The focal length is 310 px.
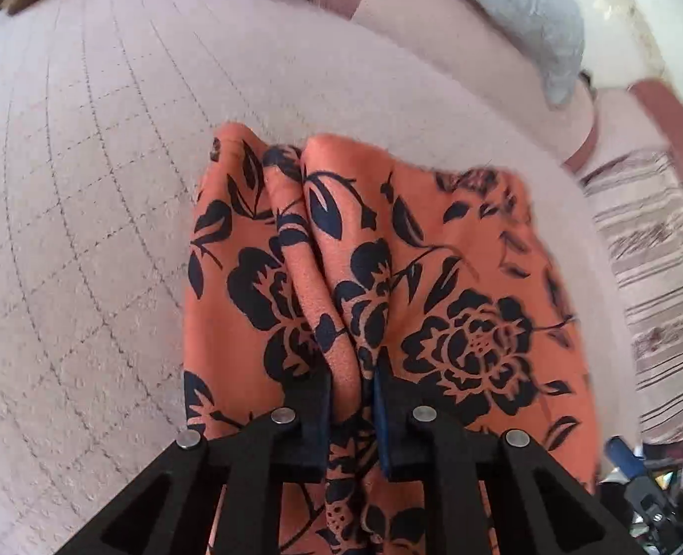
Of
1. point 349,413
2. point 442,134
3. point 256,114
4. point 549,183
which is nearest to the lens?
point 349,413

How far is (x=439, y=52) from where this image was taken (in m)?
0.374

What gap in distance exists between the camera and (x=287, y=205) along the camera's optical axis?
0.116 metres

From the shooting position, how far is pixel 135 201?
0.122 meters

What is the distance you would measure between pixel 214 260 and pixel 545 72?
59.5 cm

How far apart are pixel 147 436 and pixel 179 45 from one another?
0.859 feet

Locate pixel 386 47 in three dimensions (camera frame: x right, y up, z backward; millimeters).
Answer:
(58, 307, -320)

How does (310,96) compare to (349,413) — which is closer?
(349,413)

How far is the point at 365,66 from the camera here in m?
0.267

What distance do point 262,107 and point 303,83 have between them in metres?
0.056

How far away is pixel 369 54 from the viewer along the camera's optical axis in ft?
0.941

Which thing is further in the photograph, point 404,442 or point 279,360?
point 279,360

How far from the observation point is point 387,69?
0.940ft

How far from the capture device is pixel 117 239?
0.113 meters

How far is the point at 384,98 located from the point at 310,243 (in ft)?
0.728

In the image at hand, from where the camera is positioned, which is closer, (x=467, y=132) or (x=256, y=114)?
(x=256, y=114)

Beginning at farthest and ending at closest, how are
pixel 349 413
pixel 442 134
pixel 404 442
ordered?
1. pixel 442 134
2. pixel 349 413
3. pixel 404 442

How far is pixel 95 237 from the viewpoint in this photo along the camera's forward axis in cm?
10.7

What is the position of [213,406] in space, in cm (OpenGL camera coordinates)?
(-4.1, -4.1, -8.6)

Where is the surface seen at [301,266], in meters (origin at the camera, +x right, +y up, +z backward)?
(-0.014, 0.004, -0.109)

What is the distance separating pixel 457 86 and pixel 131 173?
45.1 cm

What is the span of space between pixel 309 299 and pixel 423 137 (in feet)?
0.746

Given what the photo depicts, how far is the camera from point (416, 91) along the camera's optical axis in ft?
0.972
